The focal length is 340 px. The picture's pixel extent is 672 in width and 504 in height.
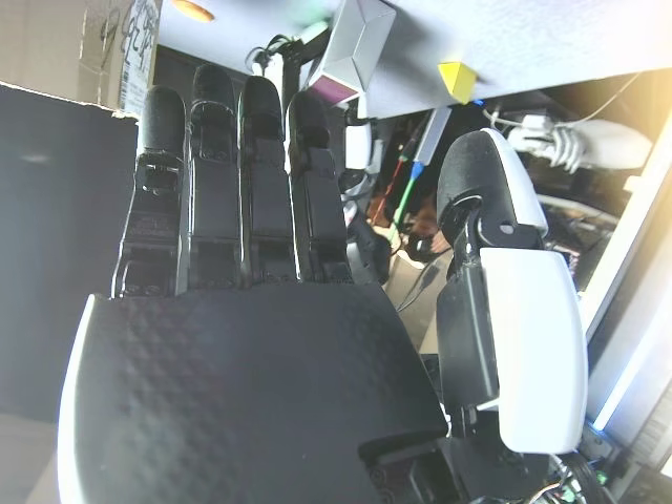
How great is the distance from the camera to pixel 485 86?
338 mm

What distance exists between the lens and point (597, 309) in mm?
389

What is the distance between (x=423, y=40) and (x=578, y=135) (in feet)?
2.506

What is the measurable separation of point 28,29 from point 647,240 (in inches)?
21.37

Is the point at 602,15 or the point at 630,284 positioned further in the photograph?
the point at 630,284

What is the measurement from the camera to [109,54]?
188mm

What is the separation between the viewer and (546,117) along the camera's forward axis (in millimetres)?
851

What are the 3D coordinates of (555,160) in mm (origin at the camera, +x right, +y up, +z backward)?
(589, 299, -879)

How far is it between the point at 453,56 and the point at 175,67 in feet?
1.864

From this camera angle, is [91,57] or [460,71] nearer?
[91,57]

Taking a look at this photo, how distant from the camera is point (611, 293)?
1.245ft

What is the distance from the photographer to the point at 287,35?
0.369 meters

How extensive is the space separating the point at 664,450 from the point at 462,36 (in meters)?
0.440

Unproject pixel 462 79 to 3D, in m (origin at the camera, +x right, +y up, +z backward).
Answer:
(0.118, 0.182, -0.310)

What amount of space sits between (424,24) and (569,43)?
10.5cm

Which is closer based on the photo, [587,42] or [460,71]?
[587,42]

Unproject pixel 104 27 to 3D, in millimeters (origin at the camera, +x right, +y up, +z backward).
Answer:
(-129, 135, -174)

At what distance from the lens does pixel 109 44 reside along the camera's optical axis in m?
0.184

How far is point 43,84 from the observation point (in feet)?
0.450

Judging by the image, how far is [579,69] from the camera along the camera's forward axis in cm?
24.5

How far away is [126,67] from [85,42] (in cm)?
6.4
